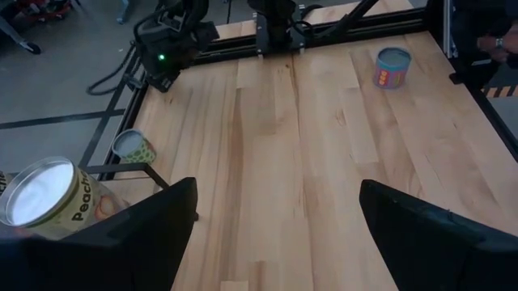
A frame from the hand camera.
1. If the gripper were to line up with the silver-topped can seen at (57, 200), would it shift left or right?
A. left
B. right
A. left
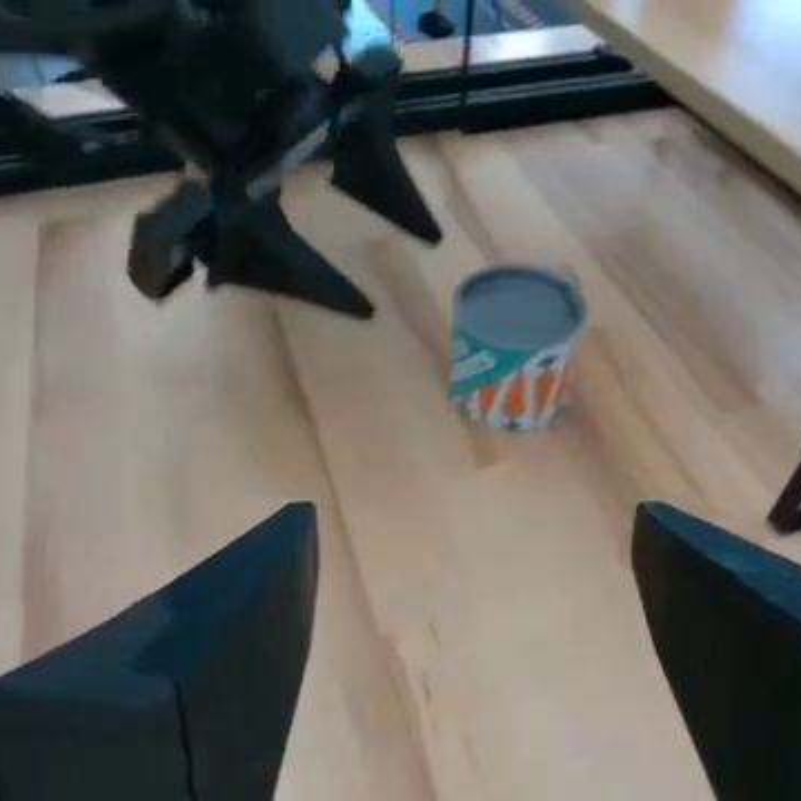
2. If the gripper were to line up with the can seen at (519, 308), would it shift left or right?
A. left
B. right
B. right
